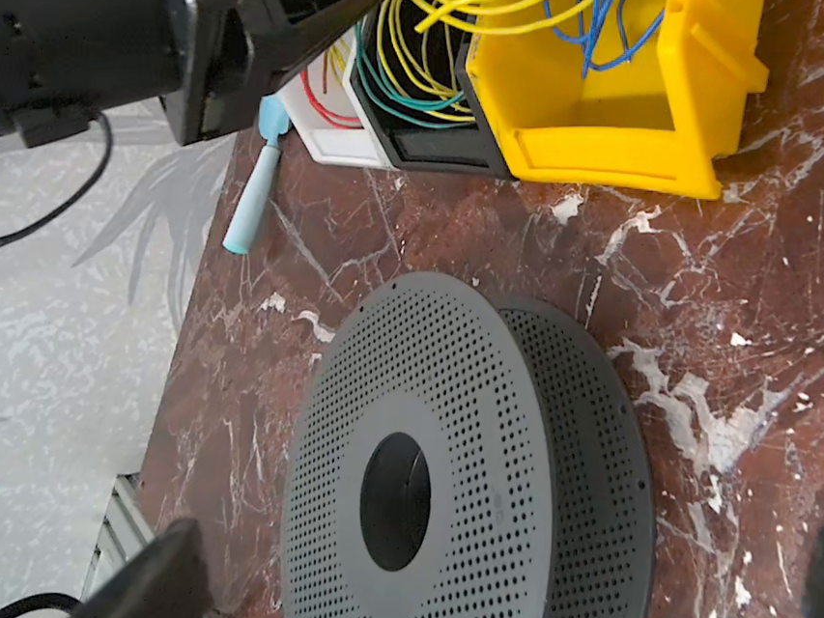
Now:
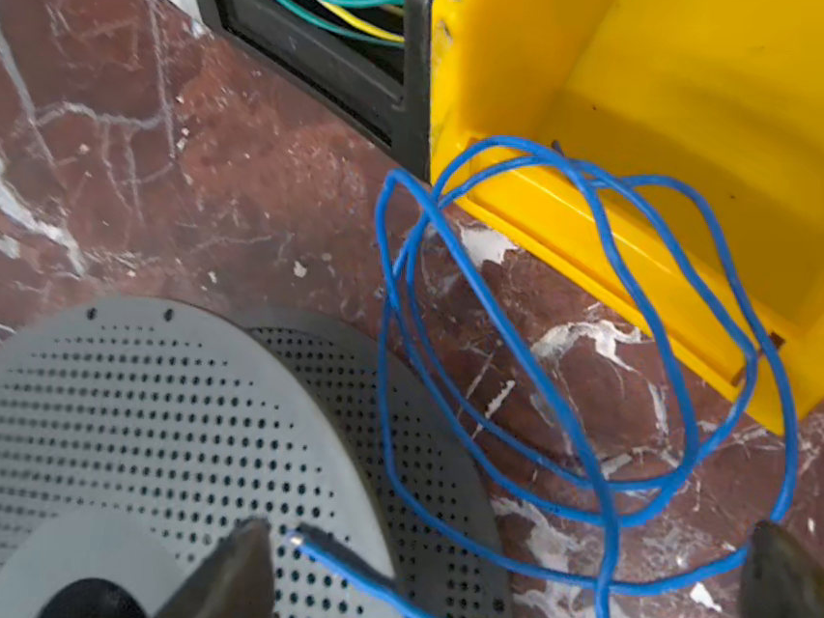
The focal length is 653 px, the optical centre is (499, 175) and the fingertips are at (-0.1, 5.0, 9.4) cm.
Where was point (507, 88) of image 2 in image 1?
[535, 103]
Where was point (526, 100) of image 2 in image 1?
[558, 111]
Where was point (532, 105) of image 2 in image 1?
[563, 113]
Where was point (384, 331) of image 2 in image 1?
[526, 289]
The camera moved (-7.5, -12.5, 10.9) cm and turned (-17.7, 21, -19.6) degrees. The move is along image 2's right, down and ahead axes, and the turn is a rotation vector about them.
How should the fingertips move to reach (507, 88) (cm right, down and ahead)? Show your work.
In image 1: (535, 103)
Lens distortion: small
Corrected for the turn = (535, 103) rotated by (17.7, -21, 19.6) degrees = (348, -147)
Shift in y = -147 − 88 = -235 px
Pixels from centre = -147 − 175 = -322 px
Depth = (focal length × move down − pixels from centre × move ahead) ÷ shift = (653 × (-12.5) − (-322) × 10.9) ÷ (-235) = (-8162.5 − (-3509.8)) ÷ (-235) = -4652.7 ÷ (-235) = 19.8 cm
Right of the camera = (x − centre x) × depth ÷ focal length = (507 − 499) × 19.8 ÷ 653 = 0.2 cm
Down from the camera = (y − centre y) × depth ÷ focal length = (88 − 175) × 19.8 ÷ 653 = -2.6 cm
From the fingertips = (right, down, depth) − fingertips = (0.2, -2.6, 19.8) − (-0.1, 5.0, 9.4) = (0.3, -7.6, 10.4) cm
Between the fingers? no
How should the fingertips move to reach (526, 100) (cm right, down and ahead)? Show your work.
In image 1: (558, 111)
Lens distortion: small
Corrected for the turn = (558, 111) rotated by (17.7, -21, 19.6) degrees = (370, -126)
Shift in y = -126 − 100 = -226 px
Pixels from centre = -126 − 175 = -301 px
Depth = (focal length × move down − pixels from centre × move ahead) ÷ shift = (653 × (-12.5) − (-301) × 10.9) ÷ (-226) = (-8162.5 − (-3280.9)) ÷ (-226) = -4881.6 ÷ (-226) = 21.6 cm
Right of the camera ≈ 0.9 cm
Down from the camera ≈ -2.3 cm
From the fingertips = (right, down, depth) − fingertips = (0.9, -2.3, 21.6) − (-0.1, 5.0, 9.4) = (1.0, -7.3, 12.2) cm
Between the fingers? no
